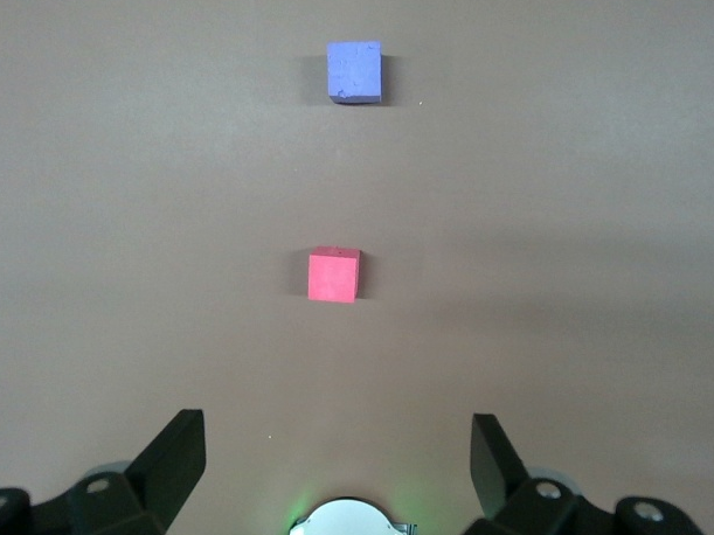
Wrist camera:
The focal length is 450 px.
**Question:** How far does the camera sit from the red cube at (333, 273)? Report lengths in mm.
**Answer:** Roughly 575 mm.

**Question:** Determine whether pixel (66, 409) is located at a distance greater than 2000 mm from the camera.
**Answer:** no

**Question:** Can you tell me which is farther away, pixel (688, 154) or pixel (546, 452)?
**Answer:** Pixel (546, 452) is further away.

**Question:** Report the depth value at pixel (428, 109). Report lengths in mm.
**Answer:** Roughly 579 mm from the viewpoint.

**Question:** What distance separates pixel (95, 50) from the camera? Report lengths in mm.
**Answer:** 590 mm, roughly.

